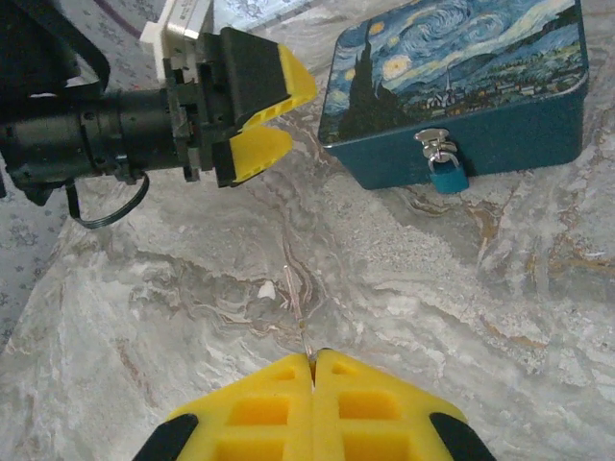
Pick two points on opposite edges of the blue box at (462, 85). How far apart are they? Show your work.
Physical size ~ 17.1 cm
Endpoints: (325, 103), (587, 70)
Size in pixels = sqrt((587 - 325)**2 + (103 - 70)**2) = 264 px
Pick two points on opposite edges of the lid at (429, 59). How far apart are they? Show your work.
Physical size ~ 16.9 cm
Endpoints: (329, 81), (581, 27)
Size in pixels = sqrt((581 - 329)**2 + (81 - 27)**2) = 258 px
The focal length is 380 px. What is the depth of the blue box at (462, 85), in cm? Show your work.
Depth = focal length * physical size / size in pixels = 380 * 17.1 / 264 = 24.6 cm
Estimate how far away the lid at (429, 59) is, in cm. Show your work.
Depth = focal length * physical size / size in pixels = 380 * 16.9 / 258 = 24.9 cm
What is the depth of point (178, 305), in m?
0.415
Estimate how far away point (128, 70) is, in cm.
72.7
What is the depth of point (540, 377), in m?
0.214
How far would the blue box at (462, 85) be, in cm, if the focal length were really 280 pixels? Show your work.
Depth = focal length * physical size / size in pixels = 280 * 17.1 / 264 = 18.1 cm
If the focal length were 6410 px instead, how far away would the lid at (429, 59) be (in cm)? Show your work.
Depth = focal length * physical size / size in pixels = 6410 * 16.9 / 258 = 419.9 cm
